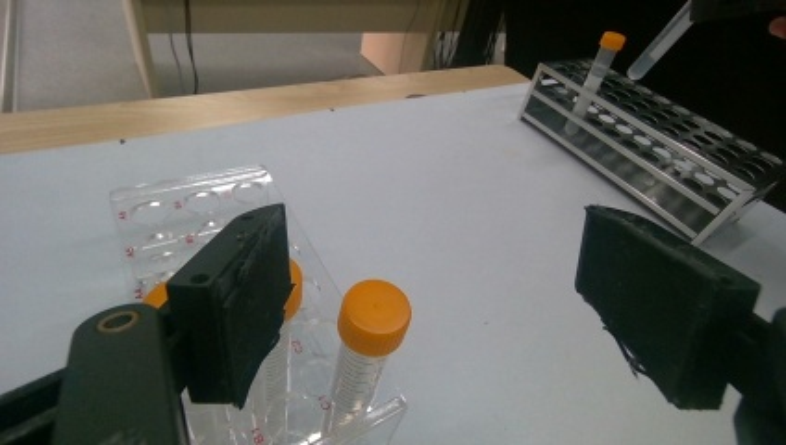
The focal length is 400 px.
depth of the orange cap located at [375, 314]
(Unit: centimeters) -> Approx. 11.6 cm
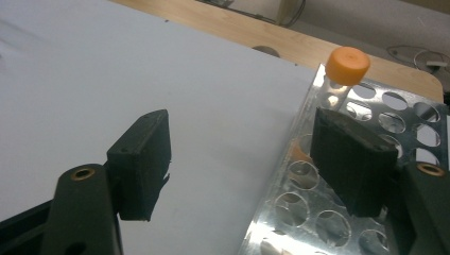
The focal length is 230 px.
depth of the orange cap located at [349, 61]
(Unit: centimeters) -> Approx. 12.2 cm
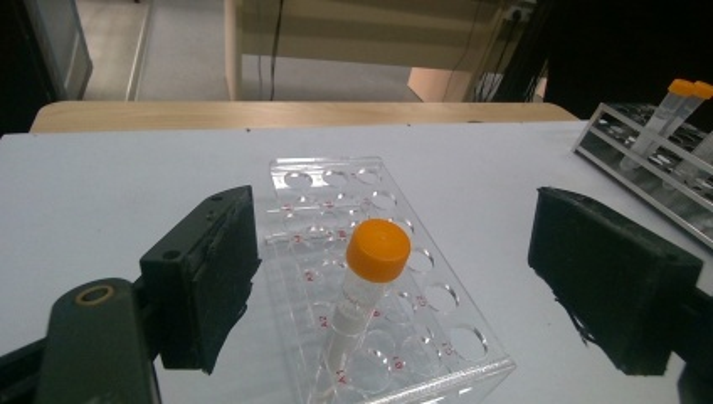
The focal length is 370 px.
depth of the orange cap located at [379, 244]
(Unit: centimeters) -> Approx. 12.3 cm
